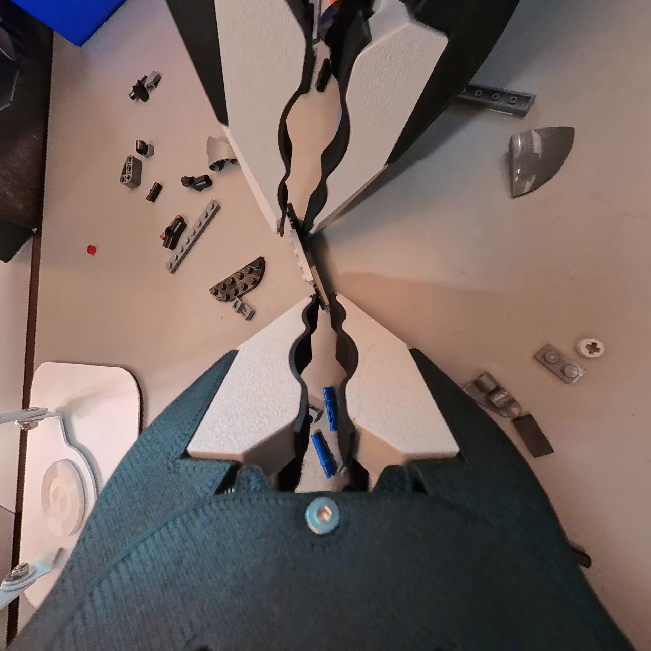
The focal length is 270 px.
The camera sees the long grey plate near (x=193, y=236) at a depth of 0.20 m.
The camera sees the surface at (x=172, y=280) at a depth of 0.21 m.
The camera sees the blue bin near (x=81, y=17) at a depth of 0.26 m.
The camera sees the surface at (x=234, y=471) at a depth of 0.06 m.
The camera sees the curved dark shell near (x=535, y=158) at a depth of 0.12 m.
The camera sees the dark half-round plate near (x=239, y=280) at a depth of 0.18 m.
